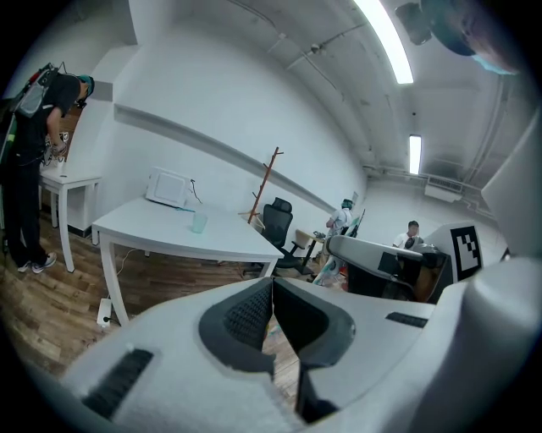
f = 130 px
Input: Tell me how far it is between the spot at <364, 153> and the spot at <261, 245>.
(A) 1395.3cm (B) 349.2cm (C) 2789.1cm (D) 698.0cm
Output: (B) 349.2cm
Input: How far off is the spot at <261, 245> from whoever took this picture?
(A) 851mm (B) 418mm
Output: (A) 851mm
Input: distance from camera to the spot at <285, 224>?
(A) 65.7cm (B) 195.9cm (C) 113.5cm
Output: (B) 195.9cm
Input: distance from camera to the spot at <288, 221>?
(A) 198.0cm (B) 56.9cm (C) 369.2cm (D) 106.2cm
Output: (A) 198.0cm
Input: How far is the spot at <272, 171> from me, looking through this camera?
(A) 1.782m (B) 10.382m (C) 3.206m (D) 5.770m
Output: (A) 1.782m
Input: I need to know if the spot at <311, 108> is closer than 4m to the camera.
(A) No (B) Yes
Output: (B) Yes
